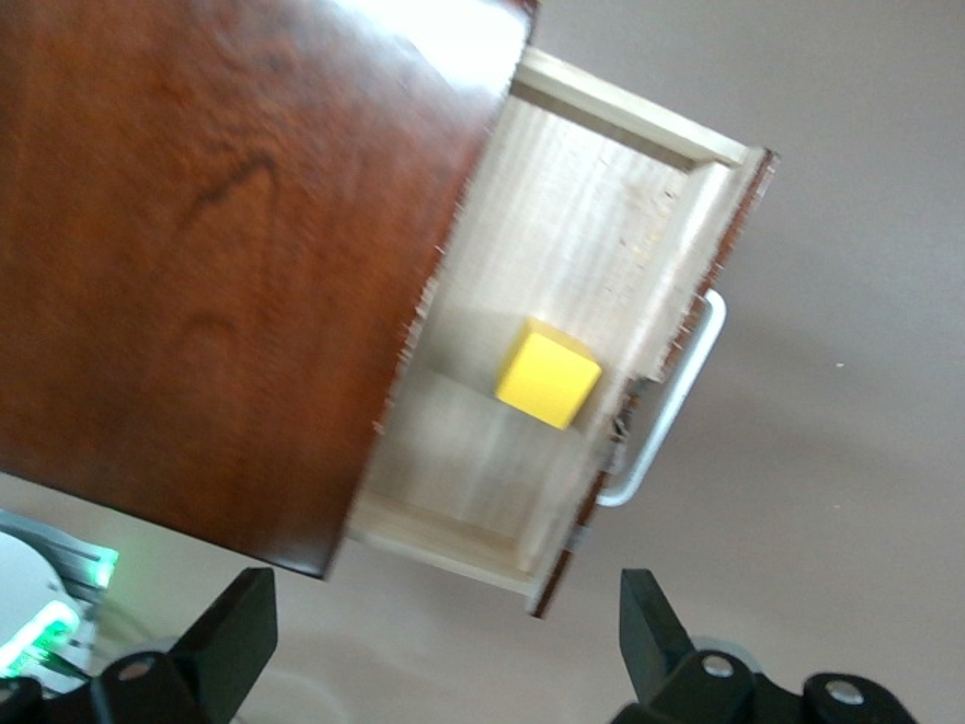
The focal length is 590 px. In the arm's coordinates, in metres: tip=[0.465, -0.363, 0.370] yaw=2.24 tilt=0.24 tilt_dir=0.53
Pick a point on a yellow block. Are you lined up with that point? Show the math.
Yellow block: at (551, 370)
Spot straight below the gripper: (484, 338)
Offset right in the picture: about 0.043 m
Offset up in the picture: about -0.007 m
Picture right, in the arm's axes = (cos(yaw), sin(yaw)) = (cos(2.24), sin(2.24)) = (-0.620, 0.784)
Picture up, in the arm's axes = (-sin(yaw), cos(yaw)) = (-0.784, -0.620)
Move = offset right * picture right + offset up * picture up = 0.043 * (-0.620, 0.784) + (-0.007) * (-0.784, -0.620) = (-0.021, 0.038) m
New position = tip + move = (0.465, -0.363) + (-0.021, 0.038) = (0.444, -0.325) m
Distance to move = sqrt((-0.021)^2 + 0.038^2) = 0.043 m
Lined up (within 0.02 m)? 0.043 >= 0.02, so no
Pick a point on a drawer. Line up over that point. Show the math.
Drawer: at (605, 211)
Spot straight below the gripper: (484, 338)
Offset right in the picture: about 0.081 m
Offset up in the picture: about 0.084 m
Picture right, in the arm's axes = (cos(yaw), sin(yaw)) = (cos(2.24), sin(2.24)) = (-0.620, 0.784)
Picture up, in the arm's axes = (-sin(yaw), cos(yaw)) = (-0.784, -0.620)
Move = offset right * picture right + offset up * picture up = 0.081 * (-0.620, 0.784) + 0.084 * (-0.784, -0.620) = (-0.116, 0.011) m
New position = tip + move = (0.465, -0.363) + (-0.116, 0.011) = (0.349, -0.352) m
Distance to move = sqrt((-0.116)^2 + 0.011^2) = 0.117 m
Already lined up (within 0.02 m)? 0.117 >= 0.02, so no
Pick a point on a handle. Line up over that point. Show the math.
Handle: at (674, 391)
Spot straight below the gripper: (484, 338)
Offset right in the picture: about 0.129 m
Offset up in the picture: about -0.032 m
Picture right, in the arm's axes = (cos(yaw), sin(yaw)) = (cos(2.24), sin(2.24)) = (-0.620, 0.784)
Picture up, in the arm's axes = (-sin(yaw), cos(yaw)) = (-0.784, -0.620)
Move = offset right * picture right + offset up * picture up = 0.129 * (-0.620, 0.784) + (-0.032) * (-0.784, -0.620) = (-0.055, 0.121) m
New position = tip + move = (0.465, -0.363) + (-0.055, 0.121) = (0.410, -0.242) m
Distance to move = sqrt((-0.055)^2 + 0.121^2) = 0.133 m
Already lined up (within 0.02 m)? 0.133 >= 0.02, so no
